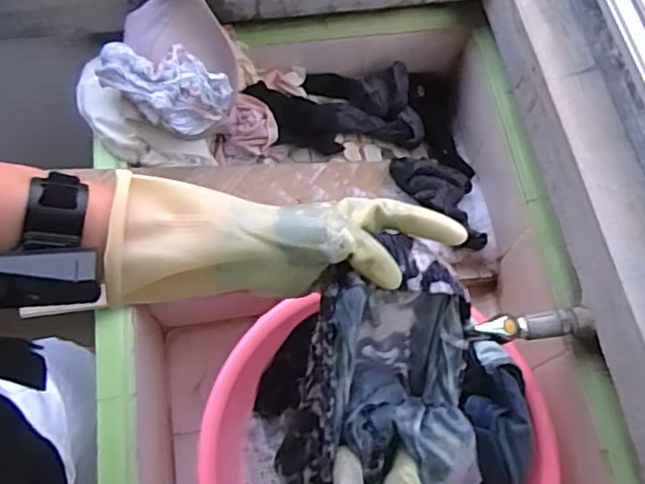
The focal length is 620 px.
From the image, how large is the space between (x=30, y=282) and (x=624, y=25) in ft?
2.068

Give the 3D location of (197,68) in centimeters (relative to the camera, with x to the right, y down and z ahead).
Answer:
(-14.7, -20.3, 71.3)

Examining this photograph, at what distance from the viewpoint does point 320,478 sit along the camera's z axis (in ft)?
1.985

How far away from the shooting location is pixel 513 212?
840 millimetres

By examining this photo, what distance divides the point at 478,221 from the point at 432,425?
421 mm

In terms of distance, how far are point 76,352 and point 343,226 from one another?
54.9 centimetres

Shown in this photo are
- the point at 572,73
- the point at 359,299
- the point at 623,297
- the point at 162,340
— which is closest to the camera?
the point at 359,299

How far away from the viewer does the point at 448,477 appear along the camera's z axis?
546 millimetres

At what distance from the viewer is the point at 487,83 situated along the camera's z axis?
34.29 inches

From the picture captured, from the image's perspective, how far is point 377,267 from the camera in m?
0.459

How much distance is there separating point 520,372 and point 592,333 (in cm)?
9.1

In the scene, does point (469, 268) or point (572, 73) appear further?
point (469, 268)

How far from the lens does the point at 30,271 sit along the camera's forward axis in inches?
14.73

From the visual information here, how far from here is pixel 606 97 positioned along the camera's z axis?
67.2cm

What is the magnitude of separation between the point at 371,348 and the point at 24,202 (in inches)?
12.30

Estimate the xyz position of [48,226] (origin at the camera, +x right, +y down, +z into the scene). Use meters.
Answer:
(-0.177, -0.011, 0.402)

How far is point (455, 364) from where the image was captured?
1.768 feet

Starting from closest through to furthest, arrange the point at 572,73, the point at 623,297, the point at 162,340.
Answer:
the point at 623,297 → the point at 572,73 → the point at 162,340

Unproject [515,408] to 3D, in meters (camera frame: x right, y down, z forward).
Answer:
(0.211, 0.180, 0.696)

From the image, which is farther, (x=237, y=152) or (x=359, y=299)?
(x=237, y=152)

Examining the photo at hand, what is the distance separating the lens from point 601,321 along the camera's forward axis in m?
0.649

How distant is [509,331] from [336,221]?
261 mm

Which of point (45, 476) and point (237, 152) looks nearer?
point (45, 476)
